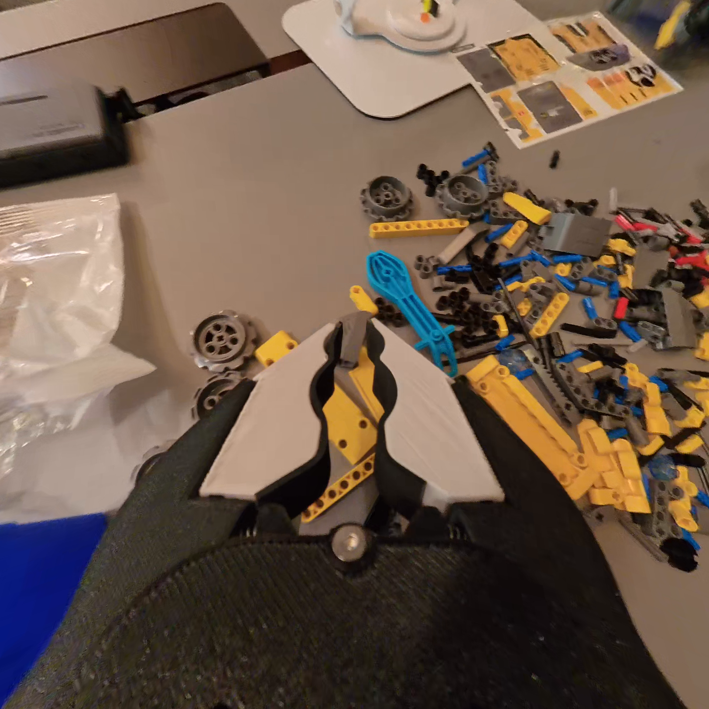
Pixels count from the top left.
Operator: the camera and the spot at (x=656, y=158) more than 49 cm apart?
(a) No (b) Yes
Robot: a
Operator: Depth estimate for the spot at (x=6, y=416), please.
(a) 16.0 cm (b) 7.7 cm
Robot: a
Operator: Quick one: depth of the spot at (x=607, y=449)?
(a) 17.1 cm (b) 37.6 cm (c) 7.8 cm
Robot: a
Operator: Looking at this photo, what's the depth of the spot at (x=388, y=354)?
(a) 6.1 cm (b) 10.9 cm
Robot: b
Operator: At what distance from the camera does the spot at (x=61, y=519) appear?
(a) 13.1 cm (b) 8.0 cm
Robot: a
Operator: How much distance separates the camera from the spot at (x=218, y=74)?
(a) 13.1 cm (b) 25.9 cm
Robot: b
